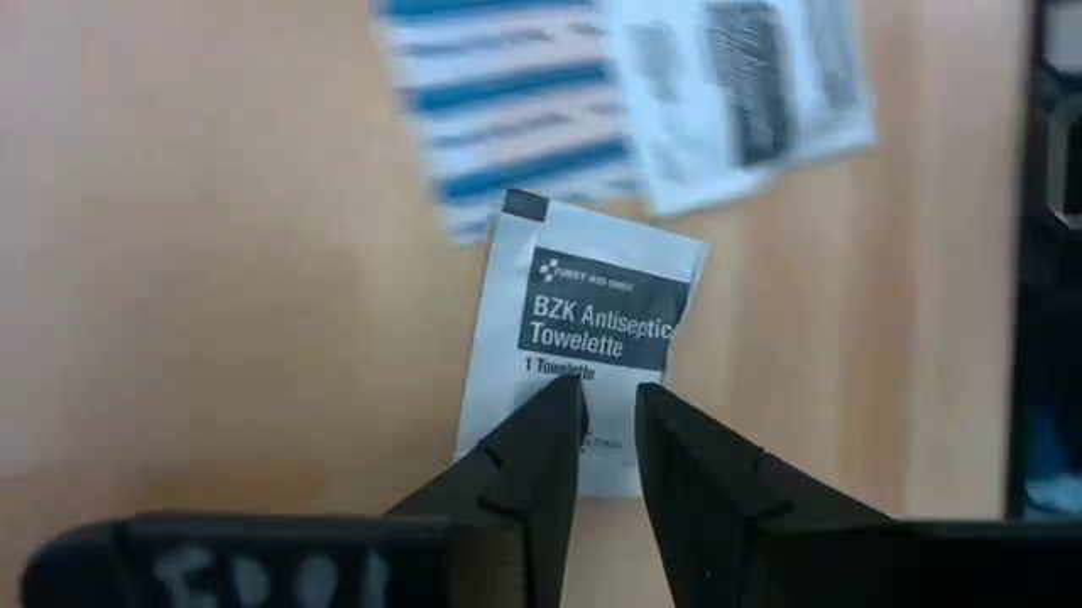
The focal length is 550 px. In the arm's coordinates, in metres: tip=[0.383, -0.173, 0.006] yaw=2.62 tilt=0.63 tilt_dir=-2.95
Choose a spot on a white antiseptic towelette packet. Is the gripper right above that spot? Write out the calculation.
White antiseptic towelette packet: at (592, 313)
Spot straight below the gripper: (596, 403)
Gap right in the picture ≈ -0.004 m
Gap up in the picture ≈ 0.017 m
Picture right, in the arm's axes = (cos(yaw), sin(yaw)) = (cos(2.62), sin(2.62)) = (-0.867, 0.498)
Picture up, in the arm's axes = (-sin(yaw), cos(yaw)) = (-0.498, -0.867)
Move = gap right × picture right + gap up × picture up = -0.004 × (-0.867, 0.498) + 0.017 × (-0.498, -0.867) = (-0.005, -0.017) m
Target = tip + move = (0.383, -0.173) + (-0.005, -0.017) = (0.378, -0.190) m
Length of the move = √((-0.005)² + (-0.017)²) = 0.018 m
Lined up (within 0.02 m)? 0.018 < 0.02, so yes
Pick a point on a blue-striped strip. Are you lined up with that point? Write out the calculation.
Blue-striped strip: at (508, 102)
Spot straight below the gripper: (596, 403)
Gap right in the picture ≈ -0.024 m
Gap up in the picture ≈ 0.053 m
Picture right, in the arm's axes = (cos(yaw), sin(yaw)) = (cos(2.62), sin(2.62)) = (-0.867, 0.498)
Picture up, in the arm's axes = (-sin(yaw), cos(yaw)) = (-0.498, -0.867)
Move = gap right × picture right + gap up × picture up = -0.024 × (-0.867, 0.498) + 0.053 × (-0.498, -0.867) = (-0.006, -0.058) m
Target = tip + move = (0.383, -0.173) + (-0.006, -0.058) = (0.377, -0.231) m
Length of the move = √((-0.006)² + (-0.058)²) = 0.058 m
Lined up (within 0.02 m)? 0.058 ≥ 0.02, so no
